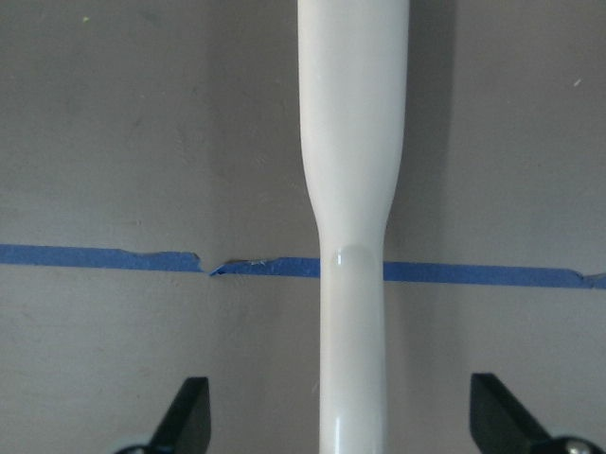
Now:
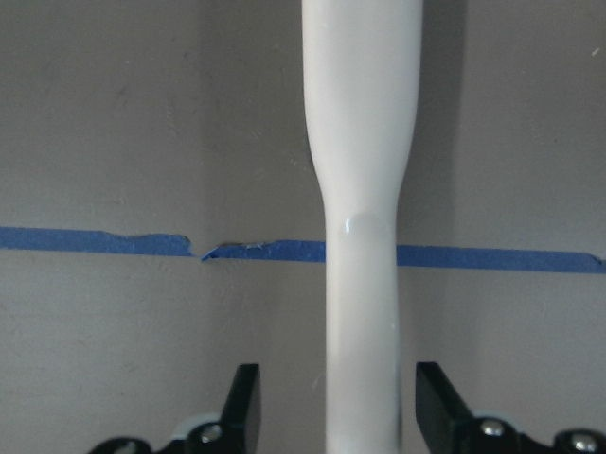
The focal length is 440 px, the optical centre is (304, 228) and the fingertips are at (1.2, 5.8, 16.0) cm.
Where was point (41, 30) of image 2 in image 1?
[64, 68]
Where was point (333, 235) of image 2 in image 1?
[326, 263]
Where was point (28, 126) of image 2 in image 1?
[53, 154]
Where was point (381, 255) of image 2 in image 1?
[368, 283]
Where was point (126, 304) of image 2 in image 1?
[141, 315]
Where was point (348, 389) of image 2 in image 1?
[342, 401]
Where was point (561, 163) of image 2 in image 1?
[544, 186]
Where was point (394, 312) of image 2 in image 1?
[380, 333]
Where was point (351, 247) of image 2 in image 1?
[342, 275]
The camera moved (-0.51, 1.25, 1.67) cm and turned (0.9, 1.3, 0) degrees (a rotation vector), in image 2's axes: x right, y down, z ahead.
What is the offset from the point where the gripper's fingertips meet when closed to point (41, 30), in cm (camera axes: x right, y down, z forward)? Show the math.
Match in image 1: (64, 68)
Lens distortion: small
With the camera's turn undone = (64, 68) rotated by (-0.9, -1.3, 0) degrees = (52, 74)
Shift in y = 74 - 30 = 44 px
Pixels from centre = 74 - 228 = -154 px
Depth = (focal length · move down - pixels from centre · move ahead) / shift = (440 · 1.25 - (-154) · 1.67) / 44 = (550 - (-257.18)) / 44 = 807.18 / 44 = 18.3 cm
Right of the camera = (x - centre x) · depth / focal length = (41 - 304) · 18.3 / 440 = -10.9 cm
Down from the camera = (y - centre y) · depth / focal length = (30 - 228) · 18.3 / 440 = -8.2 cm
From the fingertips = (right, down, depth) - fingertips = (-10.9, -8.2, 18.3) - (1.2, 5.8, 16.0) = (-12.1, -14.0, 2.3) cm
Between the fingers? no
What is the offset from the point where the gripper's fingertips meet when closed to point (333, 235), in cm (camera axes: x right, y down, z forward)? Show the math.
Match in image 1: (326, 263)
Lens distortion: small
With the camera's turn undone = (326, 263) rotated by (-0.9, -1.3, 0) degrees = (316, 270)
Shift in y = 270 - 235 = 35 px
Pixels from centre = 270 - 228 = 42 px
Depth = (focal length · move down - pixels from centre · move ahead) / shift = (440 · 1.25 - 42 · 1.67) / 35 = (550 - 70.14) / 35 = 479.86 / 35 = 13.7 cm
Right of the camera = (x - centre x) · depth / focal length = (333 - 304) · 13.7 / 440 = 0.9 cm
Down from the camera = (y - centre y) · depth / focal length = (235 - 228) · 13.7 / 440 = 0.2 cm
From the fingertips = (right, down, depth) - fingertips = (0.9, 0.2, 13.7) - (1.2, 5.8, 16.0) = (-0.3, -5.6, -2.3) cm
Between the fingers? no
